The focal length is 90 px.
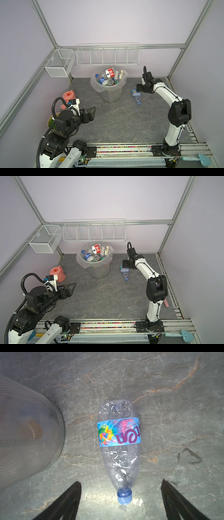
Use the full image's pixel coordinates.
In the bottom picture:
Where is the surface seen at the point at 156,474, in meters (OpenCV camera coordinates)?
(0.102, 0.083, 0.210)

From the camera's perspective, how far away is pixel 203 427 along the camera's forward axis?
0.18 metres

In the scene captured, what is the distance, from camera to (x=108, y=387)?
23.6 cm

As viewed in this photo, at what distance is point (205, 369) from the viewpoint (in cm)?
18.1

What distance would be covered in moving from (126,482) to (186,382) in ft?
0.80

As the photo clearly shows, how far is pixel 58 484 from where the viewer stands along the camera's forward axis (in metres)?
0.28

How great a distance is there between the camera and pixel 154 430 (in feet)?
0.69

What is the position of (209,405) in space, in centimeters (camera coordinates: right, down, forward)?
(20.8, -6.1, 18.0)

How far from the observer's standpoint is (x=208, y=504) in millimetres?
184

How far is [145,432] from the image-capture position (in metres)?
0.21

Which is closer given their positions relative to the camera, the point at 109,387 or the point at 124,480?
the point at 124,480

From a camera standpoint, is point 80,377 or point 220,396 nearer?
point 220,396

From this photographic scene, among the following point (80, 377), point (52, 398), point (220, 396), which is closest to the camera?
point (220, 396)

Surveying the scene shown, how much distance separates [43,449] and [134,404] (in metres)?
0.22

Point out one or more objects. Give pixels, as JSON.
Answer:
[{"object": "crushed clear bottle", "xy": [119, 445]}]

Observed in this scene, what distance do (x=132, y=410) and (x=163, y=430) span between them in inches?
3.42

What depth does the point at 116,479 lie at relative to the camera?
0.657ft

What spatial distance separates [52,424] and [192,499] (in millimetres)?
349
